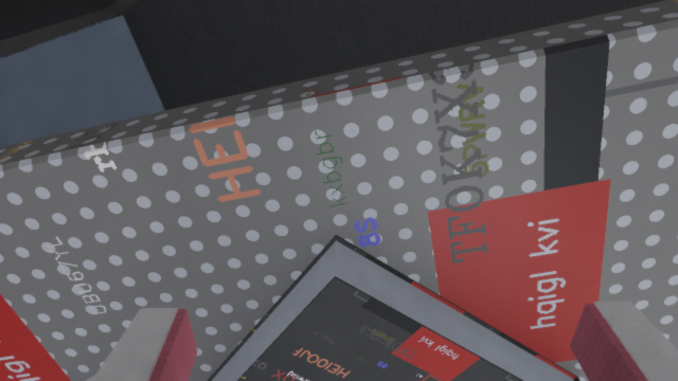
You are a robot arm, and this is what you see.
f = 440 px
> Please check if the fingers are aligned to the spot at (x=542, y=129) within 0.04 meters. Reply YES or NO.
NO.
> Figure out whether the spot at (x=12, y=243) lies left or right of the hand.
Left.
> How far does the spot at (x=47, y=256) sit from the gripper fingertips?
~0.168 meters.
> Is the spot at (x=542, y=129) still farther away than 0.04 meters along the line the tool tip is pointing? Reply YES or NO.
YES.
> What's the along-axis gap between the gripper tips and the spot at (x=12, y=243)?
~0.085 meters.
